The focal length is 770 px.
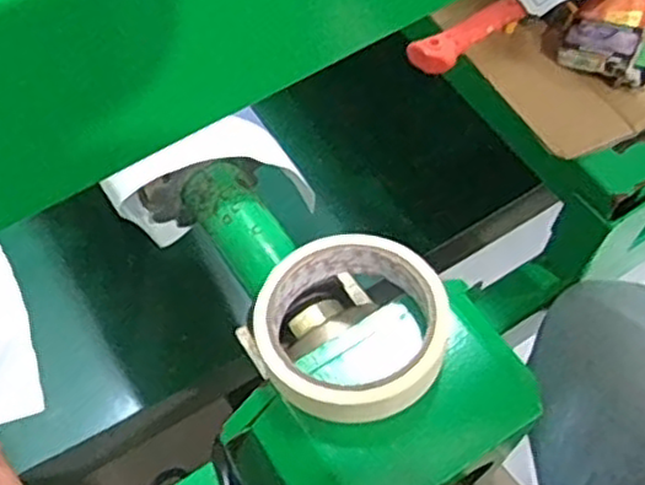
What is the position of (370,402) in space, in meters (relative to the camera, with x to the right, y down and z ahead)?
(0.022, 0.072, 0.345)

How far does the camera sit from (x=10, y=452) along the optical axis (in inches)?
22.78

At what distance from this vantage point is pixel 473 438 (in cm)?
36.5

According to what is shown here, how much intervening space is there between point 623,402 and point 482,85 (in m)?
0.248

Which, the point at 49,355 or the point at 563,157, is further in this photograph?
the point at 49,355

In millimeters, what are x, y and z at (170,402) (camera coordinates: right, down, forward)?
(-129, 135, 649)

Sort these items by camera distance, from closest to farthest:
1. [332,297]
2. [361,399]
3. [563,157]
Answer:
[361,399] < [332,297] < [563,157]

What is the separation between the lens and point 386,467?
0.354m

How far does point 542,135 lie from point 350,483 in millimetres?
302

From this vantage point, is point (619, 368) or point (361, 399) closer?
point (361, 399)

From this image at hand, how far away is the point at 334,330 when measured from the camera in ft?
1.407

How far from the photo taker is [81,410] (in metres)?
0.613

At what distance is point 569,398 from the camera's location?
55.9 cm

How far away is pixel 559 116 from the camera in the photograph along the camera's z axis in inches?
21.81

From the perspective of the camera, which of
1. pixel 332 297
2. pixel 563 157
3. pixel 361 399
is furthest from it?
pixel 563 157

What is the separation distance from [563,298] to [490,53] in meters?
0.195

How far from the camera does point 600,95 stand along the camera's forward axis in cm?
56.8

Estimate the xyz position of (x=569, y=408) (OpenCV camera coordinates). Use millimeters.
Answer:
(180, 121, 555)

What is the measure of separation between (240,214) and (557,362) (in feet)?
0.893

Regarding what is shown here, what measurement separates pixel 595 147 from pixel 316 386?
304 mm

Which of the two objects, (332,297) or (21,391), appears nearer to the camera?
(332,297)

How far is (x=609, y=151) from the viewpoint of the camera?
21.08 inches

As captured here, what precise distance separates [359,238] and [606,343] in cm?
26.3
